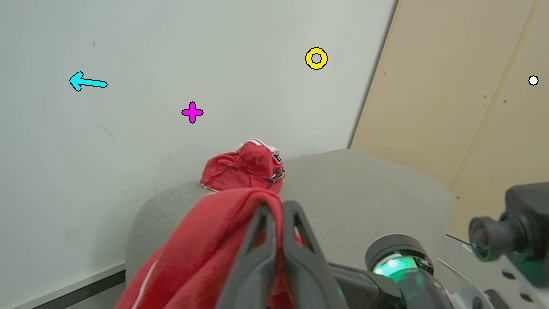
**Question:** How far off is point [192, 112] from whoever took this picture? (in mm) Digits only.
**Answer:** 746

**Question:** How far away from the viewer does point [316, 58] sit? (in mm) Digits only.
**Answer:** 1151

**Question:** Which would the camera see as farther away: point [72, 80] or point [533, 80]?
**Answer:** point [533, 80]

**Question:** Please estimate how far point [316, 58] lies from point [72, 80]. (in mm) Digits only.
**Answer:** 866

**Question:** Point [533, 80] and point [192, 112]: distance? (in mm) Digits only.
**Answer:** 1374

